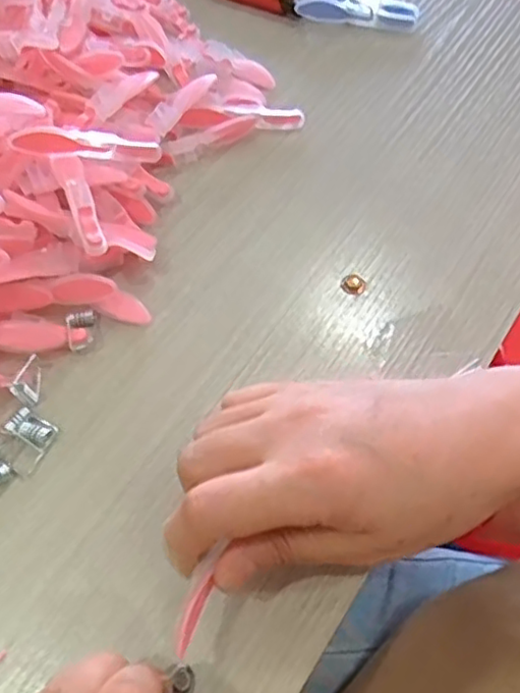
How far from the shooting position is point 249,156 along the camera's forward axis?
382 mm

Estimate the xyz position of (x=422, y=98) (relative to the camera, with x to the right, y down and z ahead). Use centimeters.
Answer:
(9.9, -15.1, 39.6)

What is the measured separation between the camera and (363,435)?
22.6cm

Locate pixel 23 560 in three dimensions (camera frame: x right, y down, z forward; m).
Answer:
(-0.097, 0.088, 0.270)

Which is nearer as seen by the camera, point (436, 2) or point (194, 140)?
point (194, 140)

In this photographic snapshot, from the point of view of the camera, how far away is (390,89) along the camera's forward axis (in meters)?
0.401

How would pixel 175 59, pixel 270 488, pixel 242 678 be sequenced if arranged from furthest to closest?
pixel 175 59, pixel 242 678, pixel 270 488

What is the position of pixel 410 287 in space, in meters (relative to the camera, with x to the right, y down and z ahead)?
(0.074, -0.029, 0.325)

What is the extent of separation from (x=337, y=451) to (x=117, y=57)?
289 mm

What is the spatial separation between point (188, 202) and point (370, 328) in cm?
12.7

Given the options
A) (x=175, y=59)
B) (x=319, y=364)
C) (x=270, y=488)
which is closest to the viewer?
(x=270, y=488)

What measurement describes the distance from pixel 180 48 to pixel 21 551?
0.318 m

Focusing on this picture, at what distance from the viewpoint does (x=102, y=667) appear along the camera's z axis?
20.9 cm

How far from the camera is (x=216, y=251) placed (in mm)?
342

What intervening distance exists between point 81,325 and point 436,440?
18.0cm

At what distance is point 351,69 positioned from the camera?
41.6cm

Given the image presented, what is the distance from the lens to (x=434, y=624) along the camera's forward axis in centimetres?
30.3

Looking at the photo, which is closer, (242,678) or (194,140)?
(242,678)

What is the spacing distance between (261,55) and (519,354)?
1.405ft

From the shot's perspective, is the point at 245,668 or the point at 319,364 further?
the point at 319,364

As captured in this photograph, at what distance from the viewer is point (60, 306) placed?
1.060 ft

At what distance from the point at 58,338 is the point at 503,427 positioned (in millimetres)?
203

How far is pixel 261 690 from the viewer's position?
0.243m
